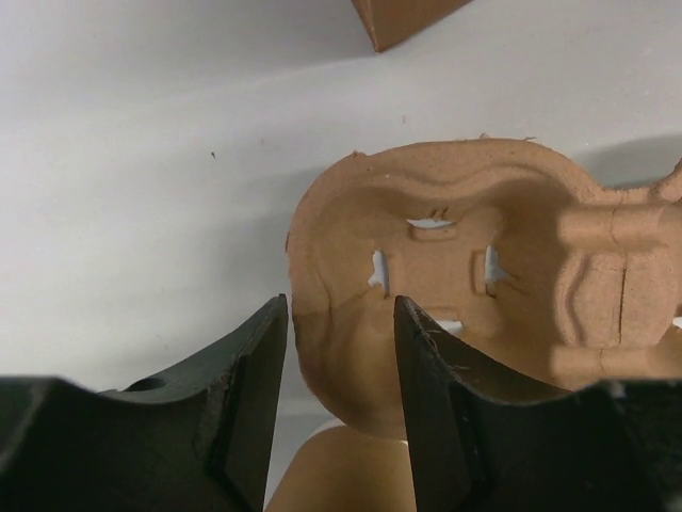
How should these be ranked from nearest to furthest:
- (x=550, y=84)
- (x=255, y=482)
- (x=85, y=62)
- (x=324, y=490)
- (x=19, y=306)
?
(x=255, y=482)
(x=324, y=490)
(x=550, y=84)
(x=85, y=62)
(x=19, y=306)

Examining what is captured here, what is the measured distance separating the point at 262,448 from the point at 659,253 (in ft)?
0.425

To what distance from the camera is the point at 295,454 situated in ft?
0.621

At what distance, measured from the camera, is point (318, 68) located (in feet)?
0.550

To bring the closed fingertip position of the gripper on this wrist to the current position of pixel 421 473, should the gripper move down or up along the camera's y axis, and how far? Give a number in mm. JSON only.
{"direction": "down", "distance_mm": 38}

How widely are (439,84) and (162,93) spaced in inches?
4.55

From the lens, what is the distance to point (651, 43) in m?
0.152

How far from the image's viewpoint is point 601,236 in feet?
0.427

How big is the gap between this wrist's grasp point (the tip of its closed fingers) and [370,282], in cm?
3.0

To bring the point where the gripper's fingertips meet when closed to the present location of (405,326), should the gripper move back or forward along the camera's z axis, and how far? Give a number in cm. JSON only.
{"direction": "back", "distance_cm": 2.3}

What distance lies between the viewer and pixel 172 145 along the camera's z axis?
0.181 meters

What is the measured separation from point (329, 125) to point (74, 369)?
17.6 centimetres

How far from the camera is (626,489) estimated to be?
0.112 feet

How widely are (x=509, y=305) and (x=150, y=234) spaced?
15.9cm

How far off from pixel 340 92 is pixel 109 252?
0.129m

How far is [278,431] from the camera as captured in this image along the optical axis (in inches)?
7.90

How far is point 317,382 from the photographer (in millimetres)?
145

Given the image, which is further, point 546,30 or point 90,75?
point 90,75

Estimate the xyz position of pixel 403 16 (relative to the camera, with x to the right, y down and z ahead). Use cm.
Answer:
(2.1, -7.9, 14.1)

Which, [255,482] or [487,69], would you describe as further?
[487,69]

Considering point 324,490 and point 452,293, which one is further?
point 452,293

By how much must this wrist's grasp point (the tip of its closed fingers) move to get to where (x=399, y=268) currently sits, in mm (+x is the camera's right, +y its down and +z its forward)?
(26, -11, 26)

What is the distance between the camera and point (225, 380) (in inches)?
3.09

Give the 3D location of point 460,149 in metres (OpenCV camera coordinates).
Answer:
(0.036, -0.031, 0.126)

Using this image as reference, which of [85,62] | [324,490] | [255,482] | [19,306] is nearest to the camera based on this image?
[255,482]

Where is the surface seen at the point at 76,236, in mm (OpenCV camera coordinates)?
(-125, -7, 195)

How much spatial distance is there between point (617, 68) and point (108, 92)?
0.206 m
